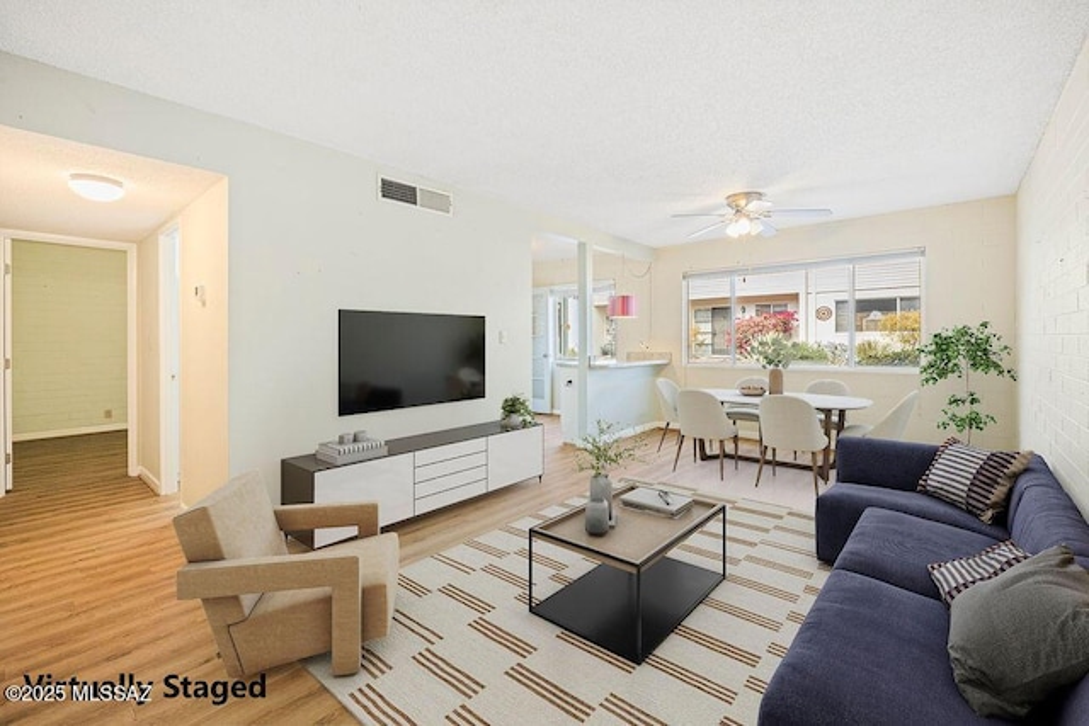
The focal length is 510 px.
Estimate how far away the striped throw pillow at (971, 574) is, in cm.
185.4
